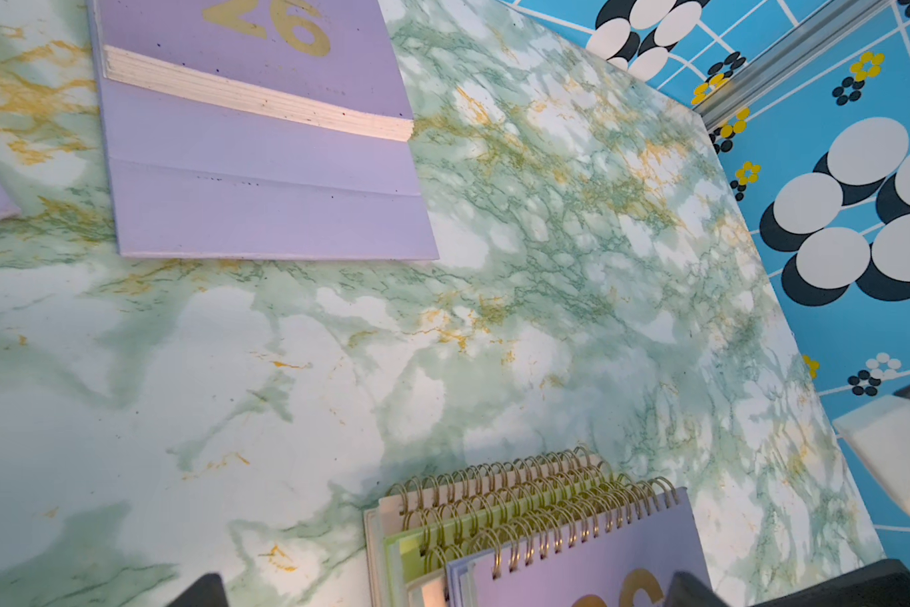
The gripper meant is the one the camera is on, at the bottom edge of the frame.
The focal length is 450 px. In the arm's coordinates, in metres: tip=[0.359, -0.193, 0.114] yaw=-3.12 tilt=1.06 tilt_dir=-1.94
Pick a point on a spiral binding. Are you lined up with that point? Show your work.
Spiral binding: at (480, 480)
Where the gripper would land, going straight down: (287, 590)
Gap right in the picture ≈ 0.084 m
Gap up in the picture ≈ 0.045 m
Picture right, in the arm's axes = (cos(yaw), sin(yaw)) = (cos(-3.12), sin(-3.12)) = (-1.000, -0.022)
Picture up, in the arm's axes = (-sin(yaw), cos(yaw)) = (0.022, -1.000)
Move = gap right * picture right + gap up * picture up = 0.084 * (-1.000, -0.022) + 0.045 * (0.022, -1.000) = (-0.083, -0.047) m
Target = tip + move = (0.359, -0.193) + (-0.083, -0.047) = (0.276, -0.240) m
Length of the move = sqrt((-0.083)^2 + (-0.047)^2) = 0.095 m
Lined up (within 0.02 m)? 0.095 >= 0.02, so no
